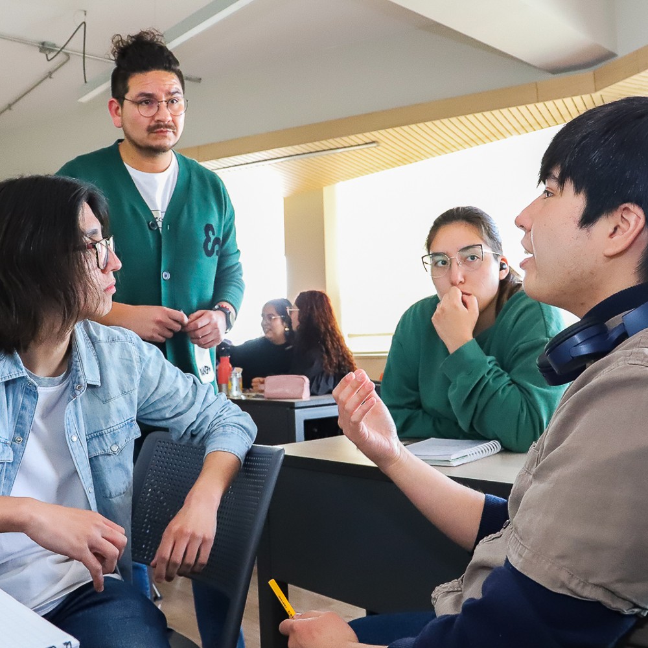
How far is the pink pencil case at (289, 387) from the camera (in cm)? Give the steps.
Edge pixels: (263, 387), (309, 387)
Real size ≈ 25.3 cm
Apparent size = 309 - 263 = 46 px
Focal length ≈ 700 px
Distance from the camera = focal length × real size / apparent size = 700 × 25.3 / 46 = 385.0 cm
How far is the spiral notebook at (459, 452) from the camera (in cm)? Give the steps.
Edge pixels: (406, 445), (502, 449)
Real size ≈ 20.8 cm
Apparent size = √((502 - 406)² + (449 - 445)²) = 96 px
Distance from the camera = focal length × real size / apparent size = 700 × 20.8 / 96 = 151.7 cm
